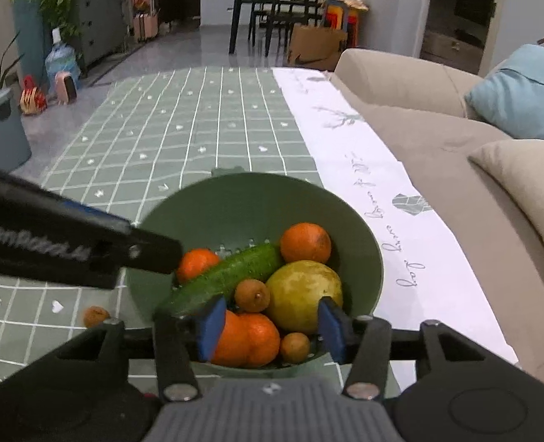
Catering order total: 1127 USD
<question>How far away from the viewer does the spot at (289, 13) sit?</question>
<answer>Approx. 269.3 centimeters.</answer>
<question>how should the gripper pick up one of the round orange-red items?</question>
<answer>gently, around its sides, without squeezing</answer>
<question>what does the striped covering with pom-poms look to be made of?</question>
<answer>woven fabric</answer>
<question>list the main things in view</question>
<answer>bowl, round produce, long green vegetable, striped cloth, couch, pillows, gripper</answer>
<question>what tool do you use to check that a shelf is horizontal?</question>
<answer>a spirit level</answer>
<question>please estimate depth for the green colander bowl at pixel (244, 198)</question>
<answer>Approx. 30.6 centimeters.</answer>
<question>How far is the spot at (227, 370) located from the green colander bowl at pixel (244, 198)?</question>
<answer>Approx. 18.1 centimeters.</answer>
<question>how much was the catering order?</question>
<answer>The catering order came to 1127 USD.</answer>
